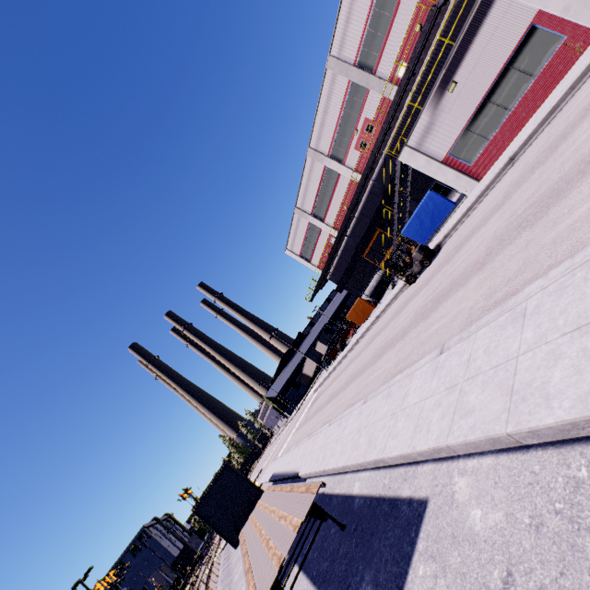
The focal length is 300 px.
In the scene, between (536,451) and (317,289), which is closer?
(536,451)

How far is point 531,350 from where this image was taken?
4129 millimetres

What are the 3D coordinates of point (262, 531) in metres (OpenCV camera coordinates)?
(-0.88, 6.36, 7.94)

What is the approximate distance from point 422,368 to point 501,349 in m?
3.05

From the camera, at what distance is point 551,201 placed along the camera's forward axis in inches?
281

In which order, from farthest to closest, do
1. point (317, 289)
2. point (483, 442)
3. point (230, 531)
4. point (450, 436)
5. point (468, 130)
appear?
point (317, 289)
point (468, 130)
point (230, 531)
point (450, 436)
point (483, 442)

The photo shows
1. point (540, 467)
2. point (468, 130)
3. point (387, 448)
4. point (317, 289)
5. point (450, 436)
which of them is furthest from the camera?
point (317, 289)

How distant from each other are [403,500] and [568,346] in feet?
14.0

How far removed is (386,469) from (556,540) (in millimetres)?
4790

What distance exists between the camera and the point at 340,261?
39969 mm

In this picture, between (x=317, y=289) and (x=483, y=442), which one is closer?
(x=483, y=442)

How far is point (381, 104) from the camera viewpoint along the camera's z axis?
2494 centimetres

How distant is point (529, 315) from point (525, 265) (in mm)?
2401

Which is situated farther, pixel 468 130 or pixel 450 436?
pixel 468 130

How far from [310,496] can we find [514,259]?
702 cm

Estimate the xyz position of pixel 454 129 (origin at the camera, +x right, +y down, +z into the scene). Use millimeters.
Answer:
(9014, -9326, 16625)

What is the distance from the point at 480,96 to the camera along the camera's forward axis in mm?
15109

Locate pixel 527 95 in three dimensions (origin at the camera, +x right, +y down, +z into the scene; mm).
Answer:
(11189, -9593, 14180)

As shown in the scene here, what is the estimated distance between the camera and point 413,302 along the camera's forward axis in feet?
51.1

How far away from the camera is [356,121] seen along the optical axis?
88.3 ft

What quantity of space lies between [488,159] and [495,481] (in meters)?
18.3

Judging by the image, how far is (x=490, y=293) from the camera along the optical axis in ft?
23.7

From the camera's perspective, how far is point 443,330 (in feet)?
28.8
